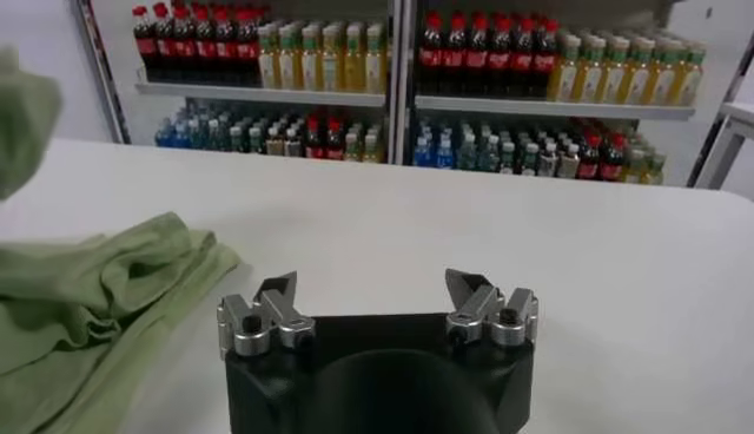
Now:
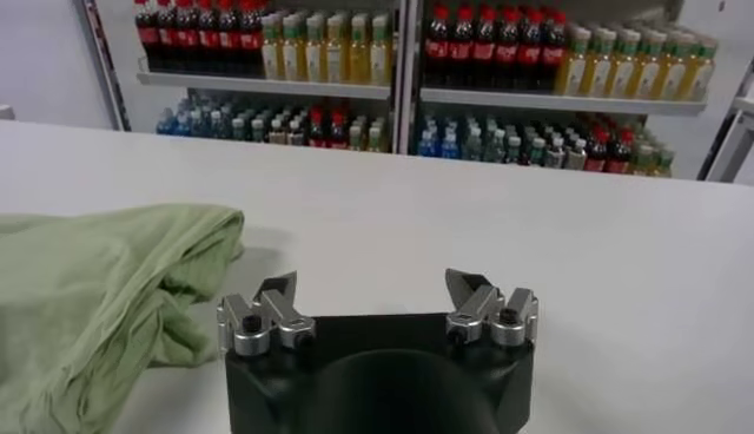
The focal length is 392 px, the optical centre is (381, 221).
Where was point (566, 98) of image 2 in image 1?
[558, 104]
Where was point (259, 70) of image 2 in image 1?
[256, 79]
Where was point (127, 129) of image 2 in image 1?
[126, 138]
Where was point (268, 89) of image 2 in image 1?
[264, 97]
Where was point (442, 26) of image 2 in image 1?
[435, 35]
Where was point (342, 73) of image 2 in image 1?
[337, 82]
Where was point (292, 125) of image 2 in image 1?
[289, 133]
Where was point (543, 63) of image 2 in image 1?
[535, 70]
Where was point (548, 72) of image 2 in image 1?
[540, 79]
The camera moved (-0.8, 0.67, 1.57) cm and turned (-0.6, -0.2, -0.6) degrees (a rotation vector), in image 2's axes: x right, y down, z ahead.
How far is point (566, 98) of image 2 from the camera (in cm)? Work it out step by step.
In image 1: (558, 104)
Lens distortion: small
With the camera's turn undone = (558, 104) rotated by (0.6, 0.2, 0.6) degrees = (561, 101)
Parallax in x = 561 - 566 = -5 px, too small to triangulate
Estimated depth ~ 120.5 cm
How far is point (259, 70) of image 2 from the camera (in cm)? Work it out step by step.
In image 1: (256, 79)
Lens distortion: small
With the camera's turn undone = (256, 79) rotated by (0.6, 0.2, 0.6) degrees = (259, 73)
Parallax in y = 73 - 70 = 3 px, too small to triangulate
Estimated depth ~ 131.8 cm
